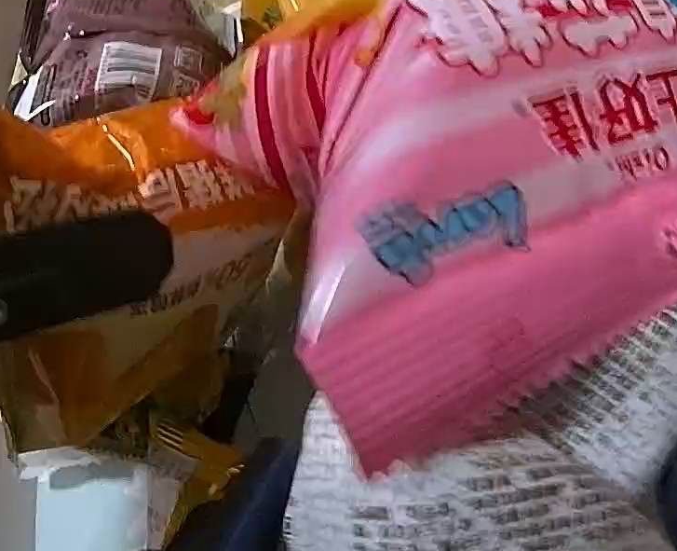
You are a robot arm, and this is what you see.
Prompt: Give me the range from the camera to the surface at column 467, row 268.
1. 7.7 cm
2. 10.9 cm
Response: 1. 7.7 cm

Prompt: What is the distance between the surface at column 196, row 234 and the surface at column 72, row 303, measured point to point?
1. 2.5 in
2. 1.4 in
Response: 2. 1.4 in

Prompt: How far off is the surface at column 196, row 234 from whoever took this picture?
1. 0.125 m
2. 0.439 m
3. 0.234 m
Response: 1. 0.125 m

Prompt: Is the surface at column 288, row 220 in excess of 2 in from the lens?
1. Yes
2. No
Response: 1. Yes

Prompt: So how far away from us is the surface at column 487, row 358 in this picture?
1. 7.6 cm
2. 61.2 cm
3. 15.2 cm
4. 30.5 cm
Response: 1. 7.6 cm

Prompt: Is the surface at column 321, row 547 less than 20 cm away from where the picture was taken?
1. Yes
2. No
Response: 1. Yes

